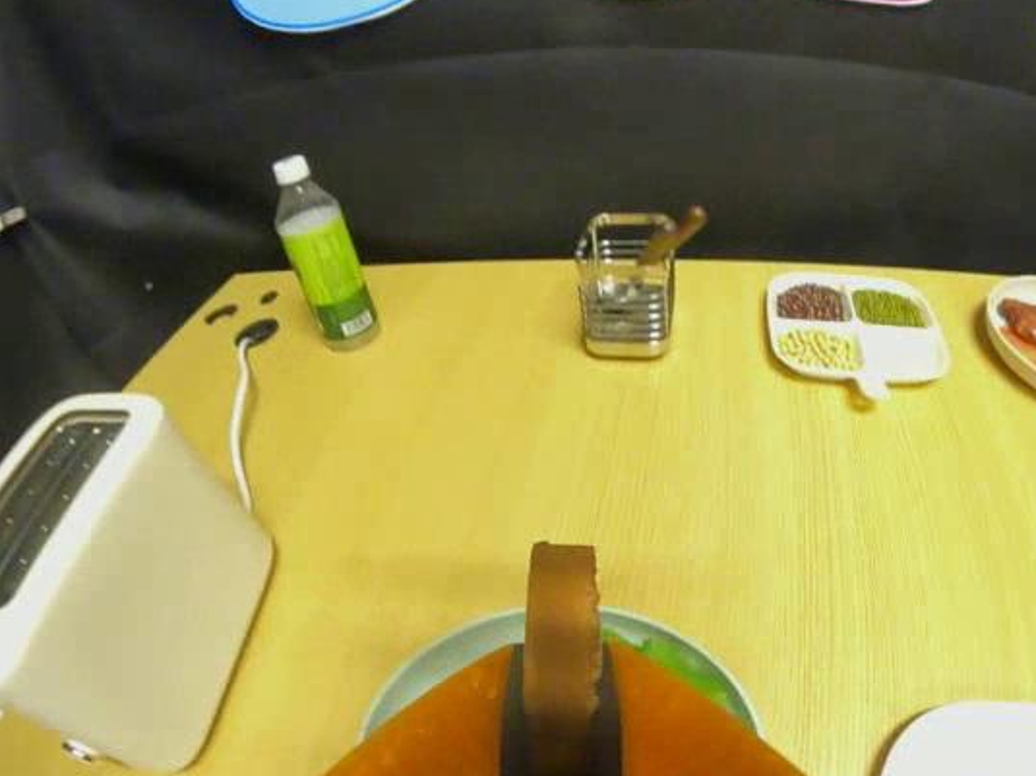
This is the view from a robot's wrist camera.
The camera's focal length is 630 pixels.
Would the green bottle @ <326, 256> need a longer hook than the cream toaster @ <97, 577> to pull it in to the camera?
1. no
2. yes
2
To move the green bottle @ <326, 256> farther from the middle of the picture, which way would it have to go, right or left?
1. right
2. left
2
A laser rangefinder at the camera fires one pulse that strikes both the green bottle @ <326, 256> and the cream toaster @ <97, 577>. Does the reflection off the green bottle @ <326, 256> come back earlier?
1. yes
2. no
2
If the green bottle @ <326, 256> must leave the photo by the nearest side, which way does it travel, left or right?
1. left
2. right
1
